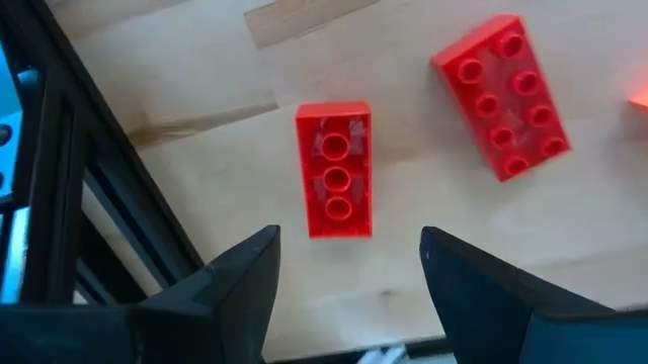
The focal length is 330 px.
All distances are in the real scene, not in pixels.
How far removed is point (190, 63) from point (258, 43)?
3.4 cm

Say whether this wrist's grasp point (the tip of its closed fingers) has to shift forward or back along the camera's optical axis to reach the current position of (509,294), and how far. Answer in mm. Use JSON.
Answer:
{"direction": "back", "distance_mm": 46}

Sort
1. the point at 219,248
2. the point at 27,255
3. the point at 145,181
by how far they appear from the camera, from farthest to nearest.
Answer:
the point at 219,248 → the point at 145,181 → the point at 27,255

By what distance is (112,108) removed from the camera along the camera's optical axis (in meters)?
0.166

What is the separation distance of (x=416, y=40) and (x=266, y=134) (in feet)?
0.276

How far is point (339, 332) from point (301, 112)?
0.574ft

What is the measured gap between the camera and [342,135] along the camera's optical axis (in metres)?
0.137

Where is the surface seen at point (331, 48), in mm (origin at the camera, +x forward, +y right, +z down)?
(148, 2, -62)

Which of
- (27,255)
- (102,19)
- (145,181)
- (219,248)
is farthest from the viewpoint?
(219,248)

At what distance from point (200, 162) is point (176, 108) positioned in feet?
0.101

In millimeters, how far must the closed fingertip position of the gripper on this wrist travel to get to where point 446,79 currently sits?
82

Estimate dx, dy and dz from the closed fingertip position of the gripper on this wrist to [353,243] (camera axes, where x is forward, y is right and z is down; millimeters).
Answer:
(93, 7, 17)

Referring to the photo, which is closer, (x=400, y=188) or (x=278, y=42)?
(x=278, y=42)

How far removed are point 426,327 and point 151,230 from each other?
7.68 inches

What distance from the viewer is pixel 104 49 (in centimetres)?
15.3

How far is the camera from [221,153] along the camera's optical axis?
17.6 centimetres

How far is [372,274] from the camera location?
214mm

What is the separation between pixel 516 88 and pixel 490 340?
10.6cm

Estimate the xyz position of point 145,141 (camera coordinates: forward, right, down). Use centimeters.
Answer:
(17.5, -9.7, -2.4)

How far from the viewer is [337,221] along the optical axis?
0.161m

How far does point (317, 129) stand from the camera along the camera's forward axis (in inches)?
5.50

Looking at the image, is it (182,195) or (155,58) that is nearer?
(155,58)

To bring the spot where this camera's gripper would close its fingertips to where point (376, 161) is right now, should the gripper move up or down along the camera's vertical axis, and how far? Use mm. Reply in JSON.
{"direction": "up", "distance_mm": 32}

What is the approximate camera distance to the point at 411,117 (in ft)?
0.529

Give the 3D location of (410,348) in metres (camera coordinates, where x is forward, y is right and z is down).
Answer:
(0.247, 0.064, 0.124)

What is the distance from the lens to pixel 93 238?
188mm
